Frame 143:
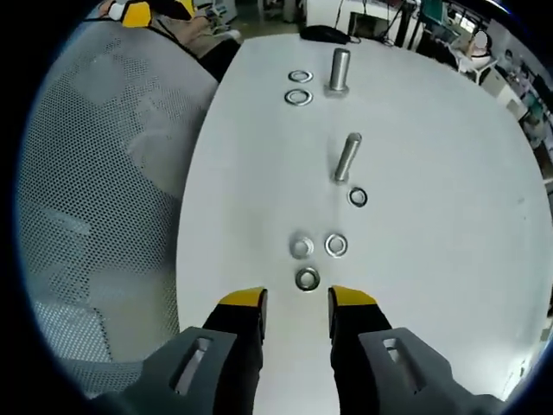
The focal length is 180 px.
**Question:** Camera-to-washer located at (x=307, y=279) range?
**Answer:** 5.4 inches

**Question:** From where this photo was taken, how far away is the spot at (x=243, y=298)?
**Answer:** 3.5 inches

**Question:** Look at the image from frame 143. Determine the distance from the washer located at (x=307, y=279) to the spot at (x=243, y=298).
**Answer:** 2.5 inches

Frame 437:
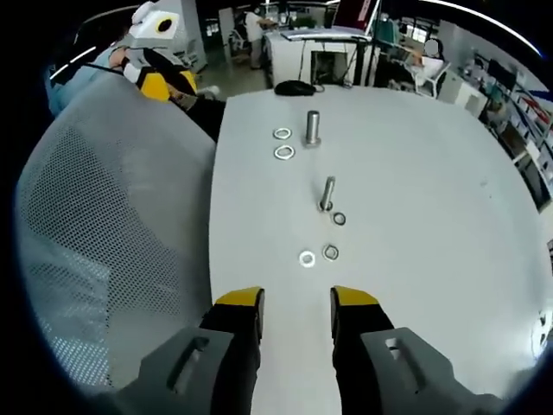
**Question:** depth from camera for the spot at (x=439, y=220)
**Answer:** 8.7 inches

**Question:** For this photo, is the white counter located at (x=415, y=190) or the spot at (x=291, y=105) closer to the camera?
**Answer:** the white counter located at (x=415, y=190)

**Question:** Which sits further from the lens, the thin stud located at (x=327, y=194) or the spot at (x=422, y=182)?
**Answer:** the spot at (x=422, y=182)

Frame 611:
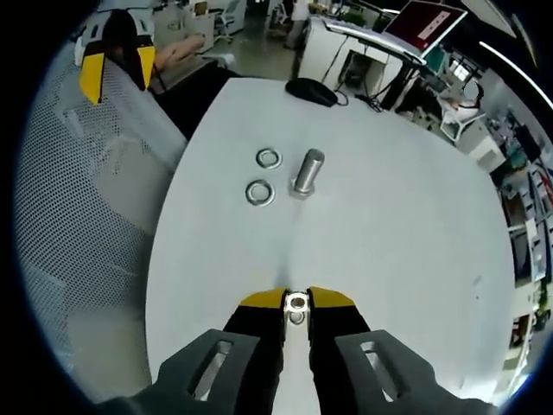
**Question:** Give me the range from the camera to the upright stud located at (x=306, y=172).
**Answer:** 7.5 inches

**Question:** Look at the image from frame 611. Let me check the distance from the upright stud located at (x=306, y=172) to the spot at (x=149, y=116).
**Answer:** 8.8 inches

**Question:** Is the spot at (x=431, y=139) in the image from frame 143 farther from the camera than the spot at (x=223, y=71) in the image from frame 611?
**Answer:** no

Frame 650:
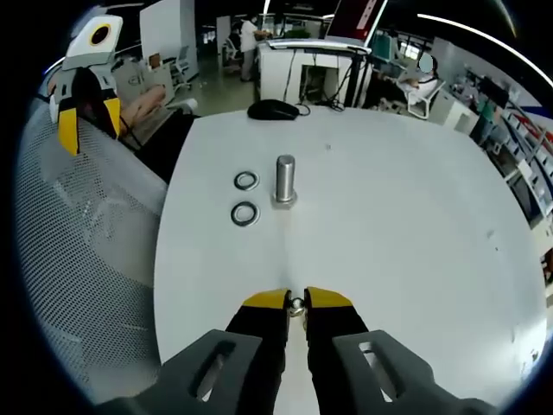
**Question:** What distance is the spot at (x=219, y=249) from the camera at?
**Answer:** 7.5 inches

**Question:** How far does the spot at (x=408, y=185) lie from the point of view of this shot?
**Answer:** 10.6 inches

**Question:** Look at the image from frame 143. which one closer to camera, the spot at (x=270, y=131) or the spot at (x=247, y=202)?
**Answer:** the spot at (x=247, y=202)

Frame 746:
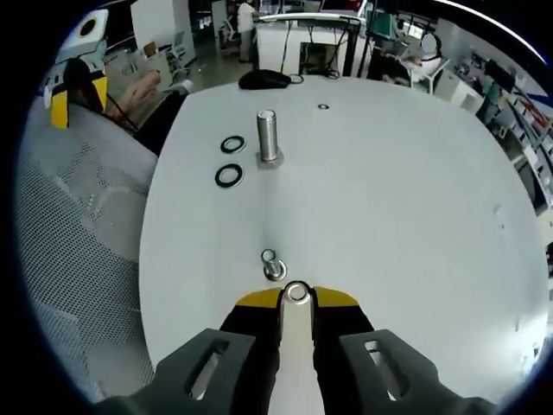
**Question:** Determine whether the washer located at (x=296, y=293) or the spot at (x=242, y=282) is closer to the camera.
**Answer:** the washer located at (x=296, y=293)

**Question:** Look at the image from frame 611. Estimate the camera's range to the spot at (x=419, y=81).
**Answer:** 54.0 inches

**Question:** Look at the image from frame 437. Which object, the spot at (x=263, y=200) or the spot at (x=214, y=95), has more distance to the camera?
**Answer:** the spot at (x=214, y=95)

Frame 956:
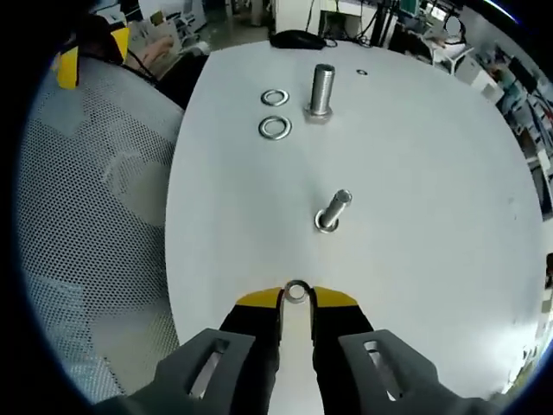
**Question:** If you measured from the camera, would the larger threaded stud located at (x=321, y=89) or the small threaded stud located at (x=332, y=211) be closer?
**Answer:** the small threaded stud

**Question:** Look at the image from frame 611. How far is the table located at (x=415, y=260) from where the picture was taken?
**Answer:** 8.7 inches

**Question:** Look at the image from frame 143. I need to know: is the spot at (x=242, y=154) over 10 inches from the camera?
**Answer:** no

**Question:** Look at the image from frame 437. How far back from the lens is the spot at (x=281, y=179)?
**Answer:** 10.6 inches

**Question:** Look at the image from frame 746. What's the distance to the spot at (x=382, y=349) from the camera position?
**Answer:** 1.8 inches

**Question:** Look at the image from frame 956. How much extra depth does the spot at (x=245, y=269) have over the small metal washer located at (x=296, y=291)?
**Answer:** 0.9 inches

